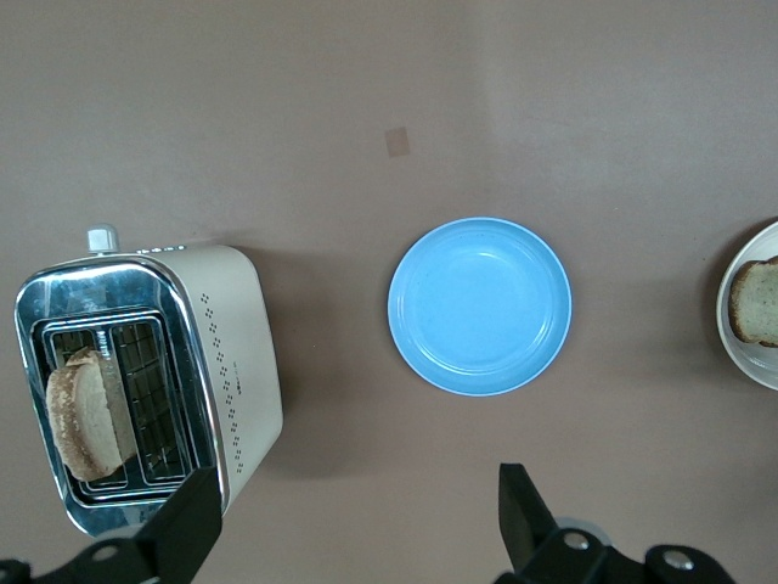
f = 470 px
**Question:** Tell me the along-axis distance from the gripper's tips to the blue plate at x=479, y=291. Roughly is fine. Reply in plain English.
**Answer:** Estimated 14 in.

**Question:** Tell me the along-axis distance from the gripper's tips to the toaster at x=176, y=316. Roughly is fine. Reply in plain English.
**Answer:** Estimated 8 in.

**Question:** How far to the left or right of where the gripper is pointing is the blue plate? Roughly is fine. Reply in plain English.
**Answer:** Best guess: 4 in right.

**Question:** In which direction and by how much should the end effector translate sideways to align with the toaster? Roughly is fine. Reply in plain English.
**Answer:** 6 in left to line up with the toaster.

**Question:** vertical offset of the toaster from the tool axis in the gripper frame? Roughly is fine. Reply in plain English.
**Answer:** A correction of 1 in up.

